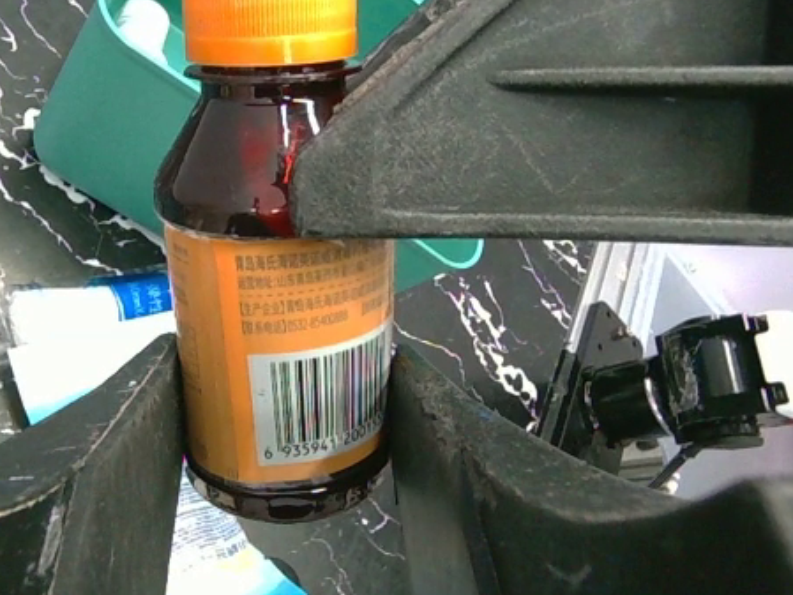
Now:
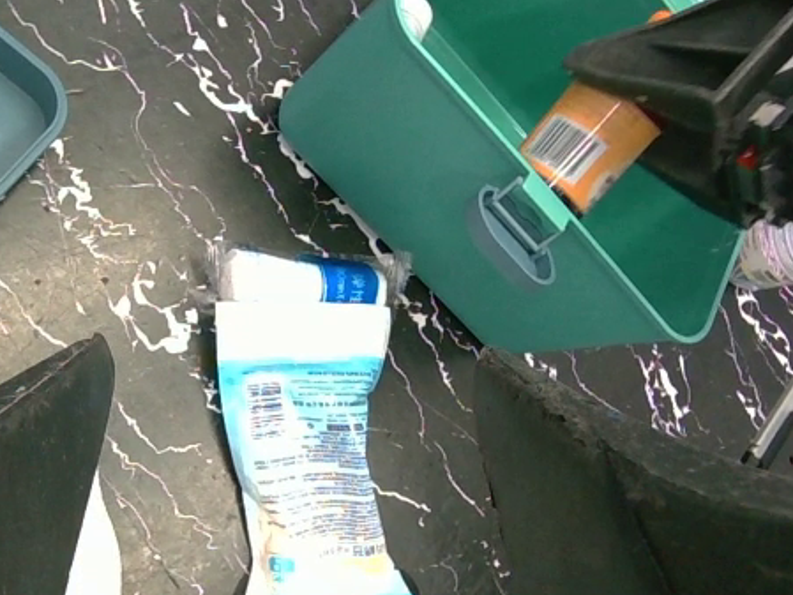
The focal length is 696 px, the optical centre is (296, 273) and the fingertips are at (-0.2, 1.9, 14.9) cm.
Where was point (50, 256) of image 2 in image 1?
out of view
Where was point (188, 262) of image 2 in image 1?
out of view
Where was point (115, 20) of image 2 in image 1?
out of view
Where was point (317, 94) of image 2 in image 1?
[64, 116]
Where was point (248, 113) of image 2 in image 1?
[1, 151]
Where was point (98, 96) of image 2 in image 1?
out of view
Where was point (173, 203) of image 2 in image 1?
out of view
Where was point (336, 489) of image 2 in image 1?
[184, 500]
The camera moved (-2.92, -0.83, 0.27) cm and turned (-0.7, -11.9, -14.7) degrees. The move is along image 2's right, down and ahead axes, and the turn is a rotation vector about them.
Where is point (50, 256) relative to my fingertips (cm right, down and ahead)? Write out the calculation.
Match in image 1: out of view, so can't triangulate
Depth by eye: about 31.2 cm
Right of the camera = (x - centre x) * depth / focal length = (50 - 296) * 31.2 / 696 = -11.0 cm
Down from the camera = (y - centre y) * depth / focal length = (256 - 273) * 31.2 / 696 = -0.8 cm
Offset = (right, down, depth) - fingertips = (-11.0, -0.8, 31.2) - (-0.2, 1.9, 14.9) = (-10.8, -2.7, 16.3) cm
If I closed now, would that point be between the fingertips? no
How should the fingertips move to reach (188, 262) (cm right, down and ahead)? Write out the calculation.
Match in image 1: out of view, so can't triangulate
Depth by eye: about 34.2 cm
Right of the camera = (x - centre x) * depth / focal length = (188 - 296) * 34.2 / 696 = -5.3 cm
Down from the camera = (y - centre y) * depth / focal length = (262 - 273) * 34.2 / 696 = -0.5 cm
Offset = (right, down, depth) - fingertips = (-5.3, -0.5, 34.2) - (-0.2, 1.9, 14.9) = (-5.1, -2.4, 19.3) cm
If I closed now, would that point be between the fingertips? no
